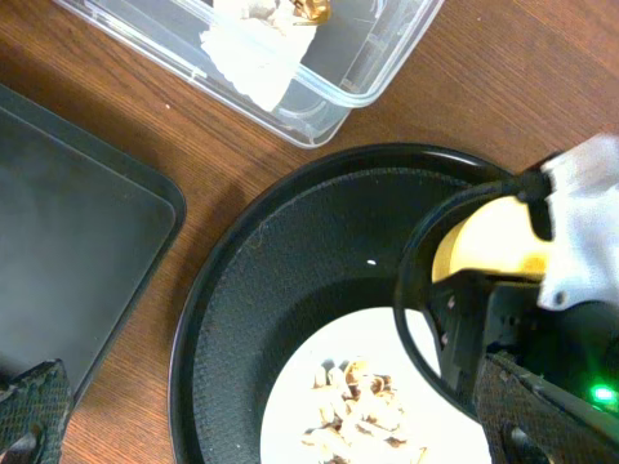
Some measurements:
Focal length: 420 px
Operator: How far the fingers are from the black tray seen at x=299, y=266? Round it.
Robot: 23 cm.
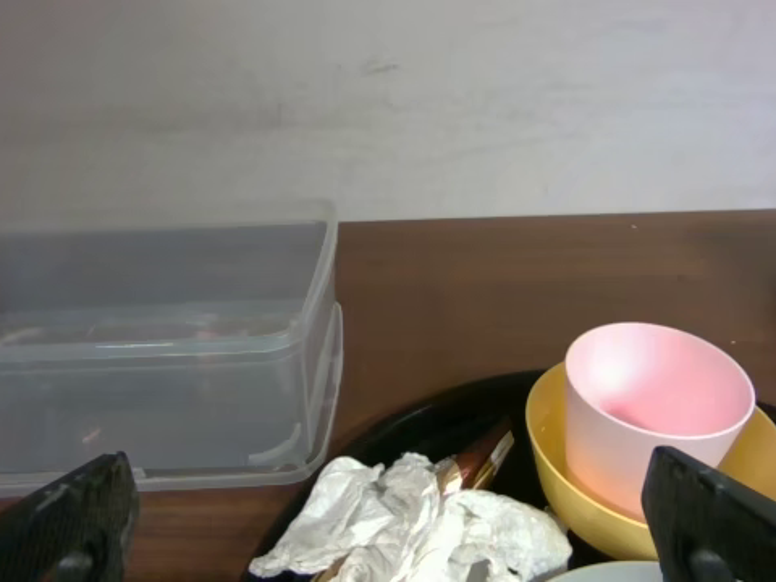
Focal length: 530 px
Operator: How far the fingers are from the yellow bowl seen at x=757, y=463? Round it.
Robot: 24 cm.
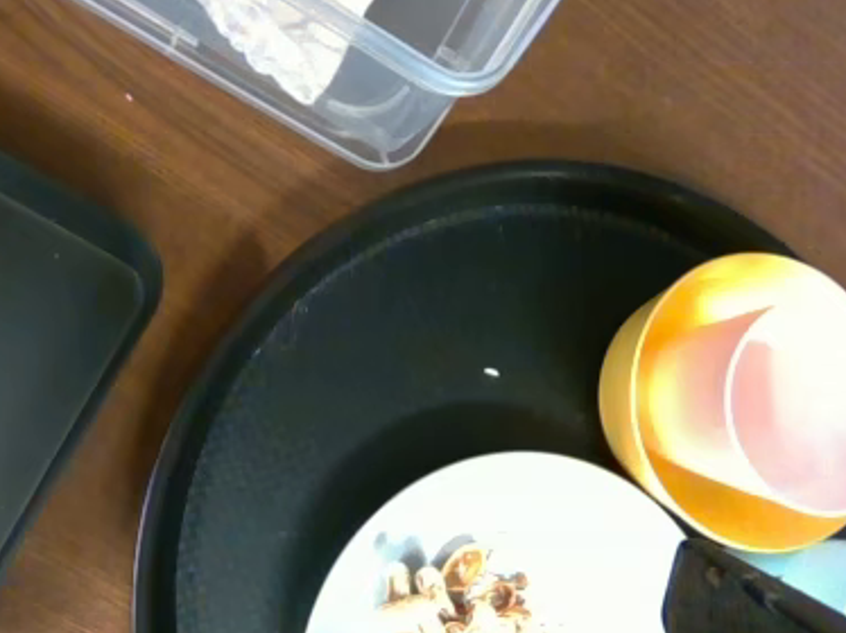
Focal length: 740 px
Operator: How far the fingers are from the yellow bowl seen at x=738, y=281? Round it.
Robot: 27 cm.
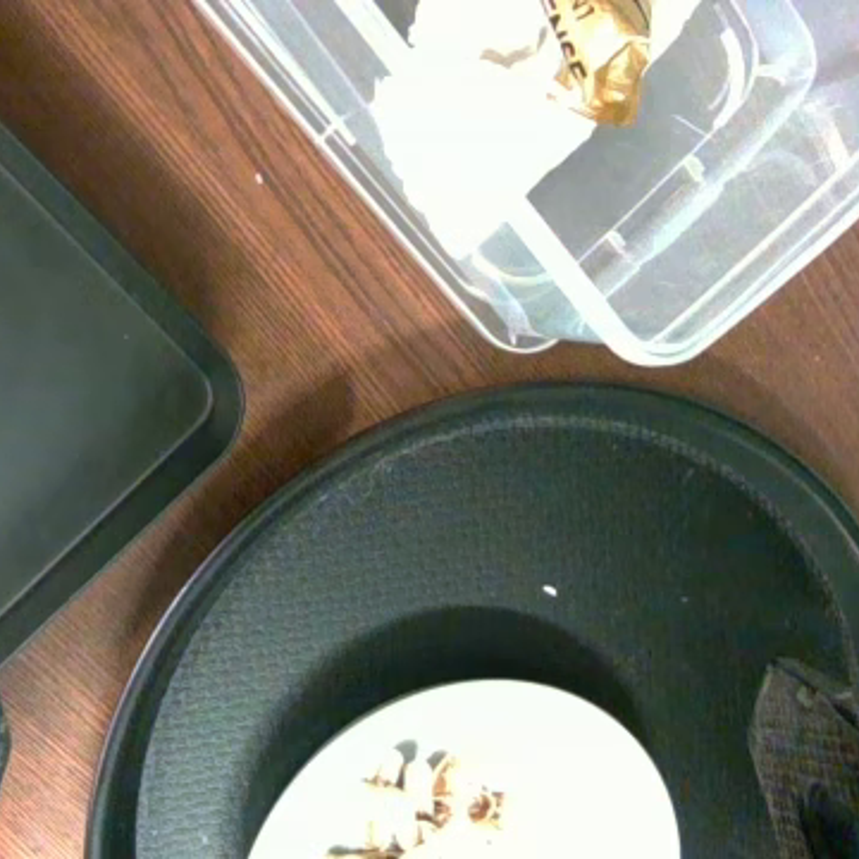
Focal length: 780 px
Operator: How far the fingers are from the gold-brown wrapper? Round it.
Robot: 25 cm.
